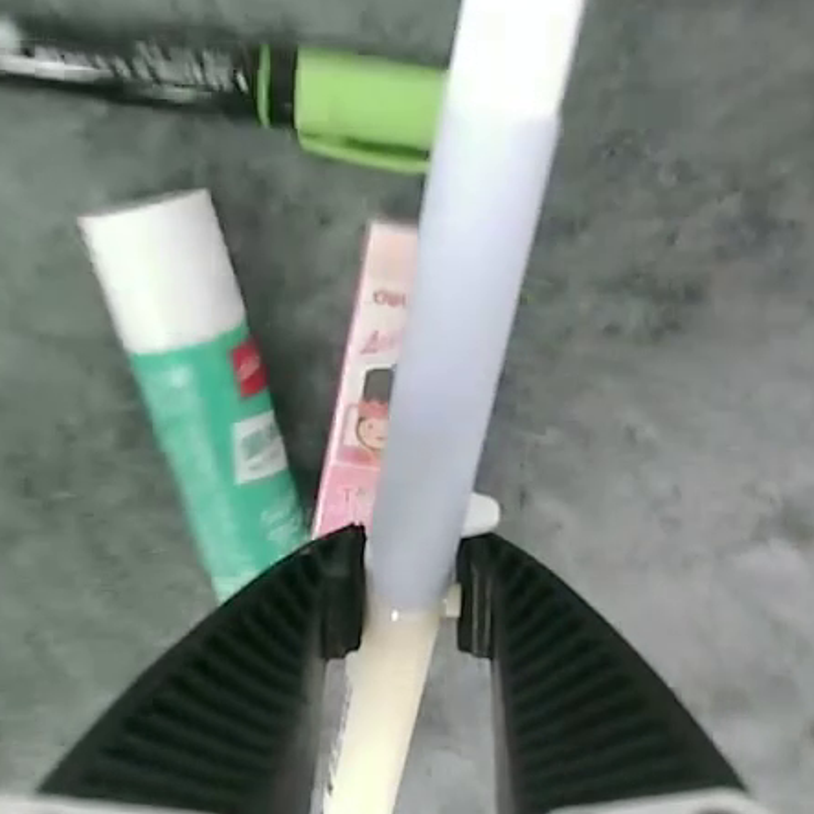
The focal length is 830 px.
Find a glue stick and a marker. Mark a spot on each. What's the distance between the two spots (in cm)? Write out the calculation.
Glue stick: at (210, 423), depth: about 13.6 cm
Marker: at (351, 105), depth: about 12.9 cm
Gap across the image: about 5.5 cm
Depth gap = 13.6 - 12.9 = 0.7 cm
Straight-line distance = sqrt(gap across the image^2 + depth gap^2) = sqrt(5.5^2 + 0.7^2) = 5.5 cm
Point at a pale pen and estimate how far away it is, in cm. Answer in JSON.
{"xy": [465, 296], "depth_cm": 10.1}
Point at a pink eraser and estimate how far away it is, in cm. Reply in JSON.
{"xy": [381, 350], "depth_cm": 13.7}
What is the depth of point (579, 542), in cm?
17.4
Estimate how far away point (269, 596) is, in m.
0.110
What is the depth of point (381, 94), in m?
0.129
